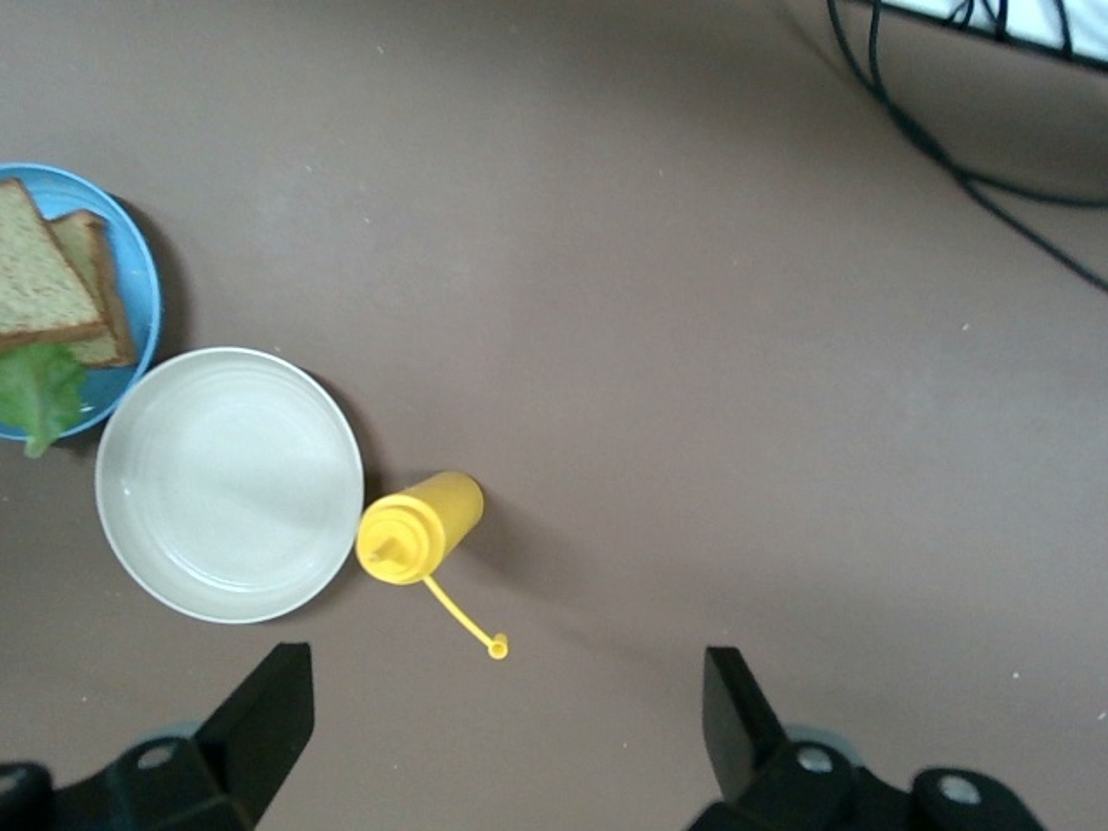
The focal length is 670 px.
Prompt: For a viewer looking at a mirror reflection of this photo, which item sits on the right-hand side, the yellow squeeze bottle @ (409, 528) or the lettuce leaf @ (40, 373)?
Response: the lettuce leaf

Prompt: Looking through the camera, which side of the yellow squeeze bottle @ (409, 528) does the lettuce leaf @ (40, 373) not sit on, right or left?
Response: right

